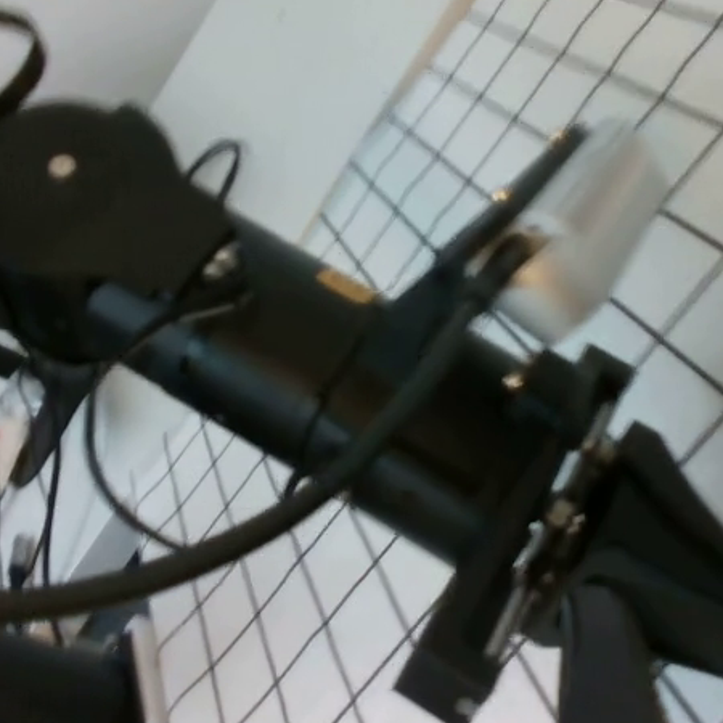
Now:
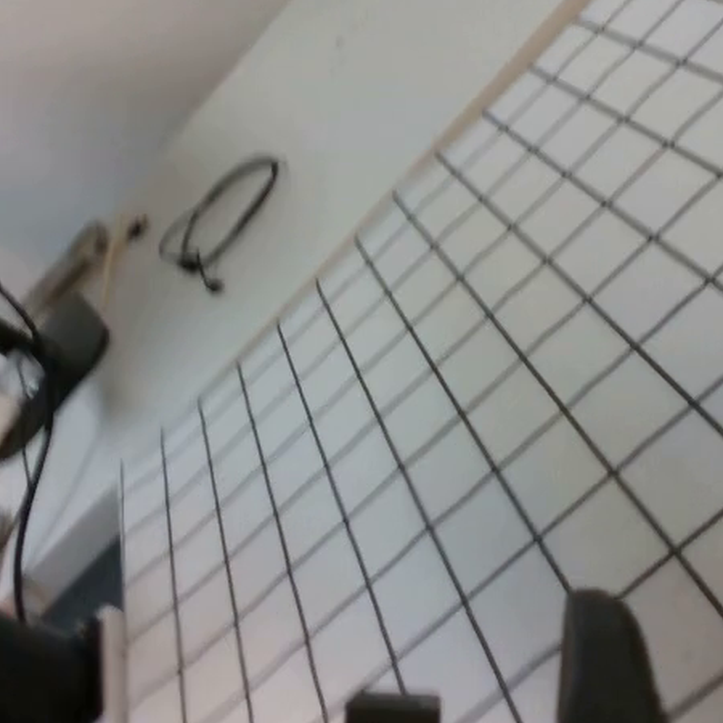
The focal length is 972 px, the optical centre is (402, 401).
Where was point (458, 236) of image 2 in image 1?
[417, 197]
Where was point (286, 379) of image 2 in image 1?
hidden
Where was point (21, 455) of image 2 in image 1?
[37, 479]
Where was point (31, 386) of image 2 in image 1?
[34, 404]
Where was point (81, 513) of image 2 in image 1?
[99, 527]
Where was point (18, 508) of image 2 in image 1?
[41, 531]
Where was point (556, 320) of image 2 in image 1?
hidden
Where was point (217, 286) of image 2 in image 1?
hidden
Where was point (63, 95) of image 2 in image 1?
hidden
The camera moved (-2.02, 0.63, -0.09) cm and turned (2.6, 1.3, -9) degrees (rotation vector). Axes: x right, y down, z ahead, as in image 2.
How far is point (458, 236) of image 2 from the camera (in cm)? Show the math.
Match in image 1: (417, 197)
Lens distortion: small
Without the rotation = (417, 197) rotated by (-2.6, -1.3, 9) degrees = (423, 246)
Shift in x = 423 − 458 = -35 px
Pixels from centre = 423 − 402 = 21 px
Depth = (focal length × move right − pixels from centre × move ahead) / shift = (972 × (-2.02) − 21 × (-0.09)) / (-35) = (-1963.44 − (-1.89)) / (-35) = -1961.55 / (-35) = 56.0 cm
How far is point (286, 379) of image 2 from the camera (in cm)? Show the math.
Match in image 1: hidden, so can't triangulate
Depth by eye ≈ 61.0 cm
